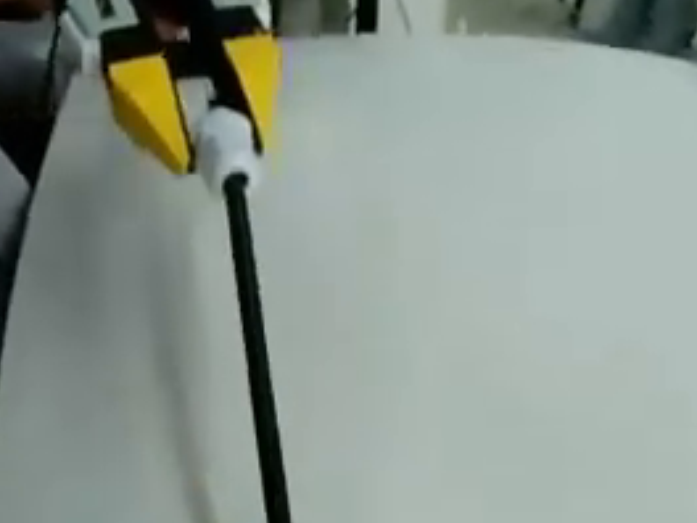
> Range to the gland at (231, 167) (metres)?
Looking through the camera, the gland at (231, 167) is about 0.174 m away.
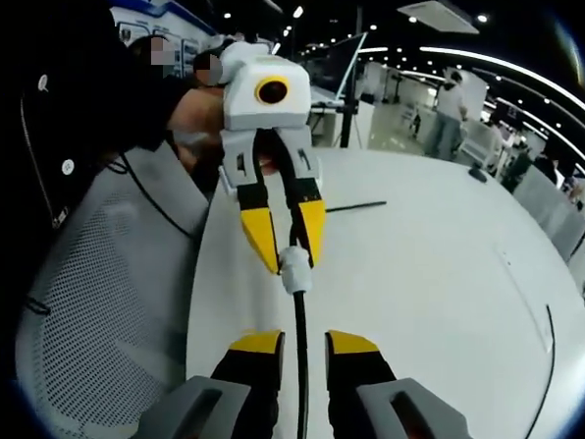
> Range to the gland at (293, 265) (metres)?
Looking through the camera, the gland at (293, 265) is about 0.135 m away.
